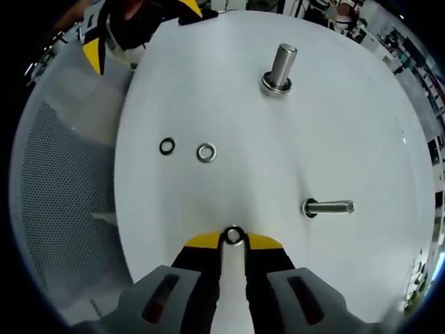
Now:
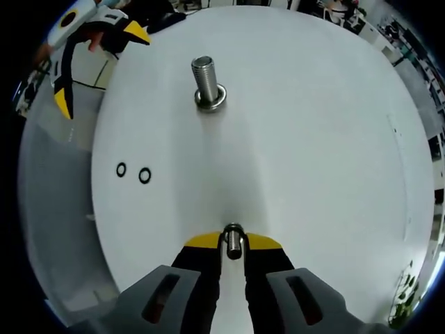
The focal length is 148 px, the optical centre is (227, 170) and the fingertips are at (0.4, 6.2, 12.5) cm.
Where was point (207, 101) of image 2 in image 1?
[275, 86]
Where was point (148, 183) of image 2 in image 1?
[209, 161]
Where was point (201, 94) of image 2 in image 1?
[273, 77]
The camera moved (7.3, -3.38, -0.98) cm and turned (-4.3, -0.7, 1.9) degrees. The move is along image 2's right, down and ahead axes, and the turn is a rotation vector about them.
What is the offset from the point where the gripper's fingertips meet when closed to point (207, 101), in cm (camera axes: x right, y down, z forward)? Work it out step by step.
Match in image 1: (275, 86)
Lens distortion: too large to triangulate
Depth ≈ 14.3 cm
Right of the camera ≈ -2.2 cm
Down from the camera ≈ -7.3 cm
From the fingertips = (right, down, depth) − fingertips = (-2.2, -7.3, 14.3) − (0.4, 6.2, 12.5) = (-2.6, -13.5, 1.8) cm
Between the fingers? no
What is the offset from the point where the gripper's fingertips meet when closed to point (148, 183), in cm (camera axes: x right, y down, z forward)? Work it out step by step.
Match in image 1: (209, 161)
Lens distortion: too large to triangulate
Depth ≈ 14.8 cm
Right of the camera ≈ -8.9 cm
Down from the camera ≈ 1.4 cm
From the fingertips = (right, down, depth) − fingertips = (-8.9, 1.4, 14.8) − (0.4, 6.2, 12.5) = (-9.3, -4.8, 2.3) cm
Between the fingers? no
